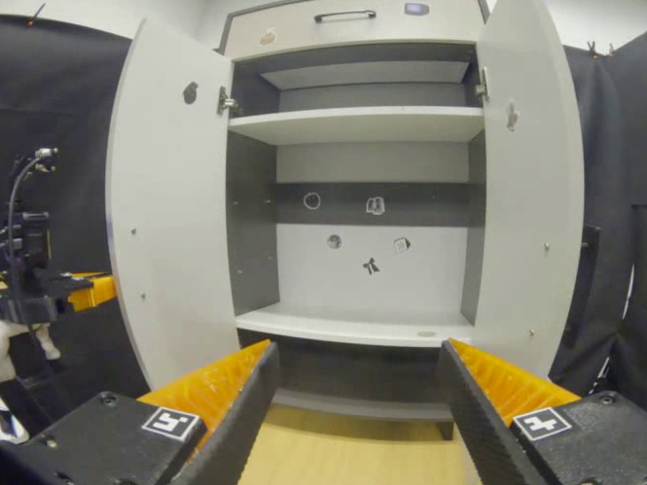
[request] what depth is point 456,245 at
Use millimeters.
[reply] ~770 mm
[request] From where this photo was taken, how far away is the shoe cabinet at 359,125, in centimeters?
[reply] ~54.1 cm
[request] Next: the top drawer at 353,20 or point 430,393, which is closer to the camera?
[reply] the top drawer at 353,20
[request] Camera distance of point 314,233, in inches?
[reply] ~34.2 in
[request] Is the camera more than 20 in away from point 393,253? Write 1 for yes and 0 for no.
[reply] 1
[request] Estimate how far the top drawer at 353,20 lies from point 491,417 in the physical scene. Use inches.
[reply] ~25.4 in
